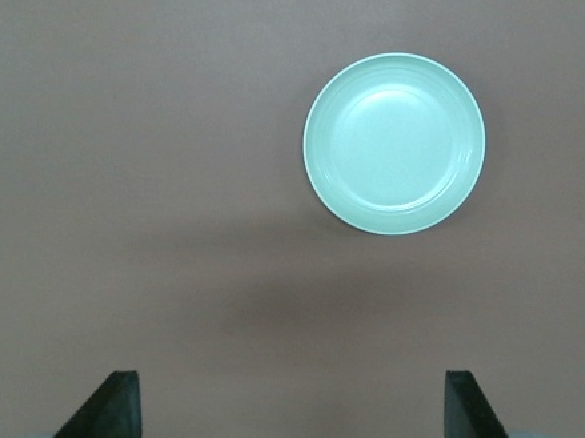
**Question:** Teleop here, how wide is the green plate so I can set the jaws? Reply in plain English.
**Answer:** The real-world width of the green plate is close to 19.6 cm.

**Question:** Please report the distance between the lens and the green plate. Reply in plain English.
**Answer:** The camera depth at the green plate is 57.5 cm.

